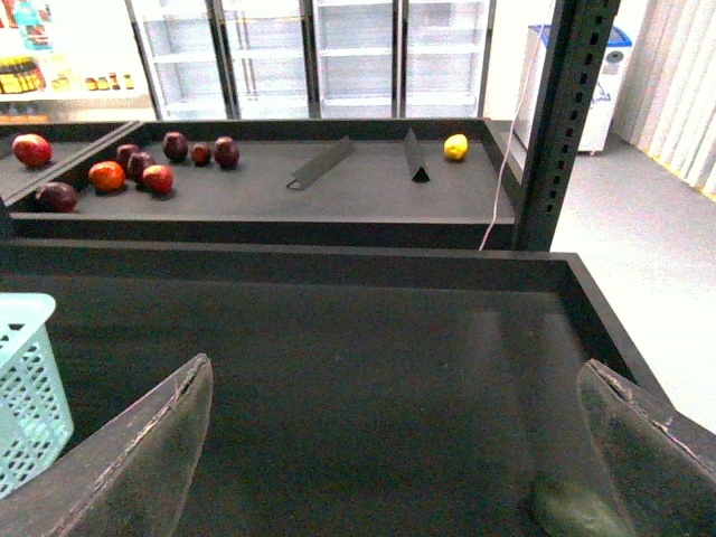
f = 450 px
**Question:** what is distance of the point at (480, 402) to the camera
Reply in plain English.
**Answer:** About 58.9 centimetres from the camera.

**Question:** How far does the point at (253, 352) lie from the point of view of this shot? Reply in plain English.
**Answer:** That's 67.0 centimetres.

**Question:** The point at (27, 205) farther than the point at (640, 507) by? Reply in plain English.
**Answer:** 95.1 centimetres farther.

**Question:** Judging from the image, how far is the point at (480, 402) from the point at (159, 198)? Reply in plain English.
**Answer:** 94.6 centimetres or so.

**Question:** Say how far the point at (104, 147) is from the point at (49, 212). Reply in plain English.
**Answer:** That's roughly 34.5 centimetres.

